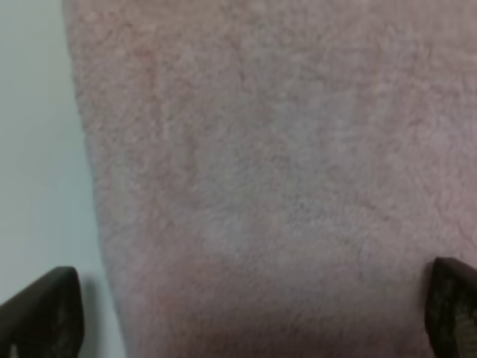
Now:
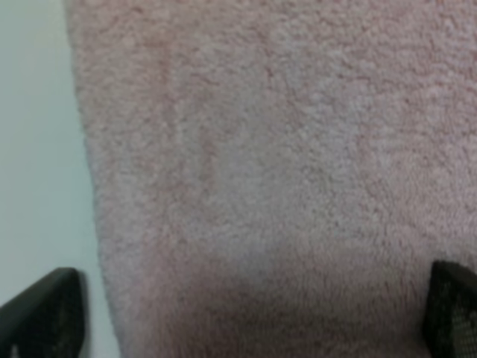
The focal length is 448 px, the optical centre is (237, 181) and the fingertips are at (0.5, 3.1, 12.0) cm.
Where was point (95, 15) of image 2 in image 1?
[92, 29]
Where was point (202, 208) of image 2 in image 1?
[187, 194]
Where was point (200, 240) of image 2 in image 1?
[185, 223]
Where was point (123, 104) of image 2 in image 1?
[116, 105]
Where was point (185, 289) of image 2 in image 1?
[174, 265]
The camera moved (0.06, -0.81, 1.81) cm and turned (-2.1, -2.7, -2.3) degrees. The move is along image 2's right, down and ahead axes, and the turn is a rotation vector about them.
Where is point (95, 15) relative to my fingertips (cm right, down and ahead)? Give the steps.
In image 1: (92, 29)
Lens distortion: small
With the camera's turn undone = (92, 29) rotated by (2.1, 2.7, 2.3) degrees = (120, 7)
Disparity in x = 120 - 95 = 25 px
Pixels from centre = 120 - 237 = -117 px
Depth = (focal length * move right - pixels from centre * move ahead) / disparity = (448 * 0.06 - (-117) * 1.81) / 25 = (26.88 - (-211.77)) / 25 = 238.65 / 25 = 9.5 cm
Right of the camera = (x - centre x) * depth / focal length = (95 - 237) * 9.5 / 448 = -3.0 cm
Down from the camera = (y - centre y) * depth / focal length = (15 - 181) * 9.5 / 448 = -3.5 cm
Offset = (right, down, depth) - fingertips = (-3.0, -3.5, 9.5) - (0.5, 3.1, 12.0) = (-3.5, -6.6, -2.5) cm
Would closing now pinch that exact spot? no
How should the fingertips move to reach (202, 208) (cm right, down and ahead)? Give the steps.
In image 1: (187, 194)
Lens distortion: small
With the camera's turn undone = (187, 194) rotated by (2.1, 2.7, 2.3) degrees = (208, 176)
Disparity in y = 176 - 208 = -32 px
Pixels from centre = 176 - 181 = -5 px
Depth = (focal length * move down - pixels from centre * move ahead) / disparity = (448 * (-0.81) - (-5) * 1.81) / (-32) = (-362.88 - (-9.05)) / (-32) = -353.83 / (-32) = 11.1 cm
Right of the camera = (x - centre x) * depth / focal length = (202 - 237) * 11.1 / 448 = -0.9 cm
Down from the camera = (y - centre y) * depth / focal length = (208 - 181) * 11.1 / 448 = 0.7 cm
Offset = (right, down, depth) - fingertips = (-0.9, 0.7, 11.1) - (0.5, 3.1, 12.0) = (-1.4, -2.4, -0.9) cm
Would closing now pinch that exact spot? no
